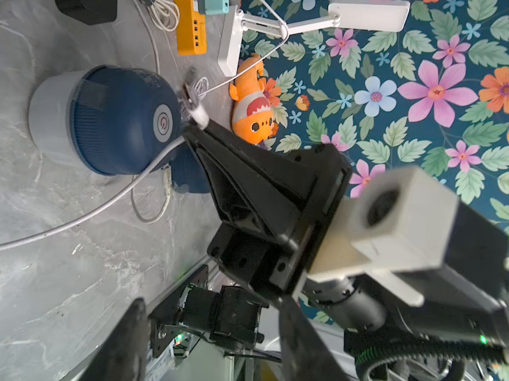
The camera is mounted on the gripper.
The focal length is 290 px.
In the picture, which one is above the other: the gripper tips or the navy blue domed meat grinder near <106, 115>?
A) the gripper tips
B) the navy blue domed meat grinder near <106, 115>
B
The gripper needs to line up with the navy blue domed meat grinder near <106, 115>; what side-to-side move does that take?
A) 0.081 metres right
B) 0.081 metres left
B
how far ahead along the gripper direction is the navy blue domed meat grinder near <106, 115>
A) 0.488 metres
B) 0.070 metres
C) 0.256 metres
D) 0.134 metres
D
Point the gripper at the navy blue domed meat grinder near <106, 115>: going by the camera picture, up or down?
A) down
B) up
B
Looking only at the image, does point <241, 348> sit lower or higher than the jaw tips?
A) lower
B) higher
A
